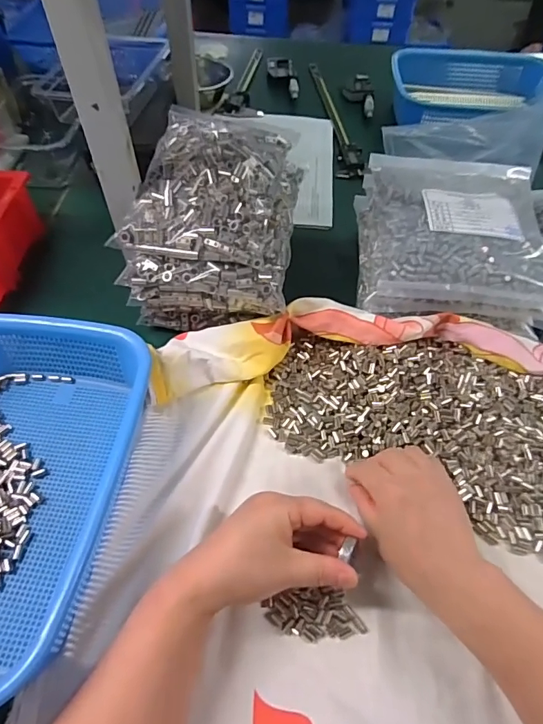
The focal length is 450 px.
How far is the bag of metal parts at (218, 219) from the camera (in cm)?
50.1
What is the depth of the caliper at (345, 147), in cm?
80.7
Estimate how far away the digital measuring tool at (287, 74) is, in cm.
87.1
